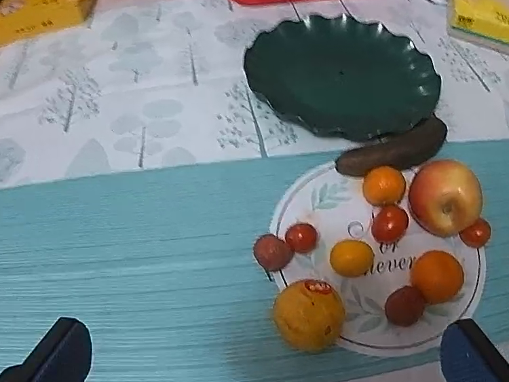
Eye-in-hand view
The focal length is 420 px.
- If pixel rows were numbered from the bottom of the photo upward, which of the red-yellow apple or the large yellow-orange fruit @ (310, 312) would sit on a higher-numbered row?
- The red-yellow apple.
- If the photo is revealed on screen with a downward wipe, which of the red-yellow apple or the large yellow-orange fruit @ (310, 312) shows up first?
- The red-yellow apple.
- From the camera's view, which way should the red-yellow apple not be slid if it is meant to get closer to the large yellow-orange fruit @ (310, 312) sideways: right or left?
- Right.
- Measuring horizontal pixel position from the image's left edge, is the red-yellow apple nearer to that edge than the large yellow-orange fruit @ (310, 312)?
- No.
